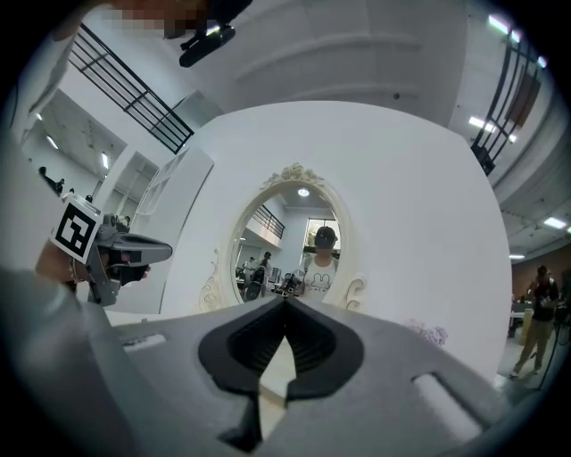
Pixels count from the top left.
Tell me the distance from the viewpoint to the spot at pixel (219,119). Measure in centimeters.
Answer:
210.1 cm
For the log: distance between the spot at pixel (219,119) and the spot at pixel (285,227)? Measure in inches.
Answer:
117.1 in
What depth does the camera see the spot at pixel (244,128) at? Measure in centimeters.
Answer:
119.3 cm
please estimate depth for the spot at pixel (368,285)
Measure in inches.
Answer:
13.7 in
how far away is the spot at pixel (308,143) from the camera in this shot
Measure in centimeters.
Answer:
69.9 cm
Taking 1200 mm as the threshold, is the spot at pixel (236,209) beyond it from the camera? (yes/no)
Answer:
no
